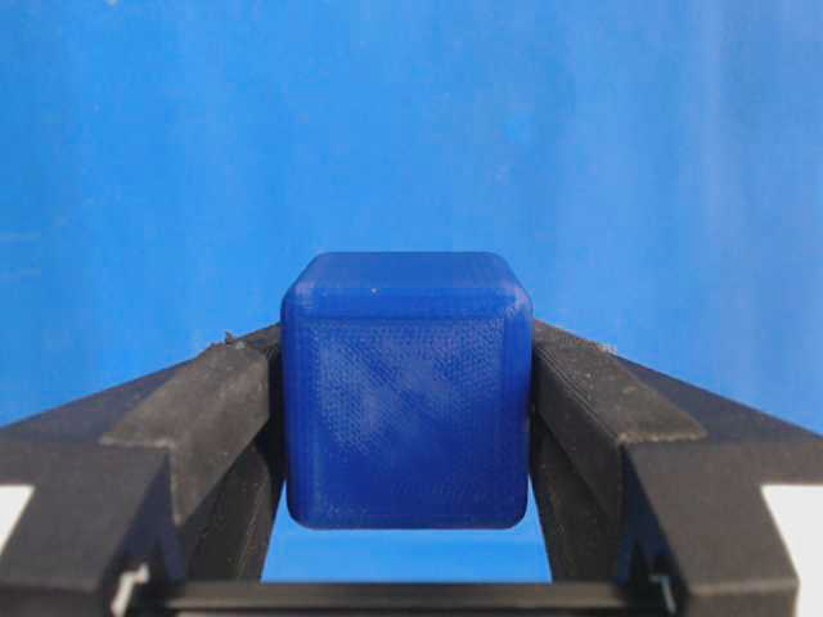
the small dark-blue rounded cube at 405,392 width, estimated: 4 centimetres
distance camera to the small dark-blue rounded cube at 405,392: 13 centimetres
